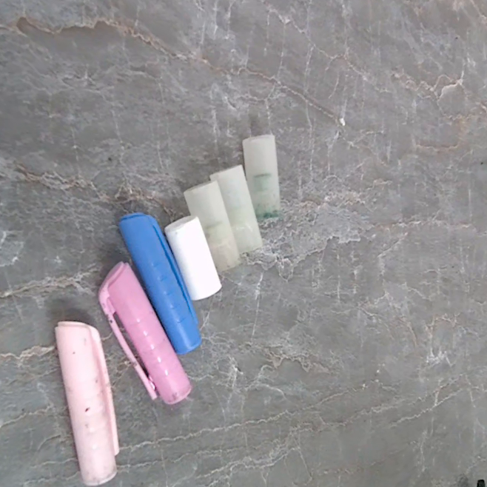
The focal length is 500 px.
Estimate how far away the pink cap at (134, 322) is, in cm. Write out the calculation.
True size ≈ 5.7 cm
Opposite edges: (109, 273), (175, 403)
Size in the image = sqrt((175 - 109)^2 + (403 - 273)^2) = 146 px
Distance = focal length * true size / size in the image = 500 * 5.7 / 146 = 19.5 cm
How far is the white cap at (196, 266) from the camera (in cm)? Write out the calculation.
True size ≈ 3.2 cm
Opposite edges: (179, 219), (207, 296)
Size in the image = sqrt((207 - 179)^2 + (296 - 219)^2) = 82 px
Distance = focal length * true size / size in the image = 500 * 3.2 / 82 = 19.5 cm
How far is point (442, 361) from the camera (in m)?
0.359
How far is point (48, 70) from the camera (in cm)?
18.0
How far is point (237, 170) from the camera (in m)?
0.219
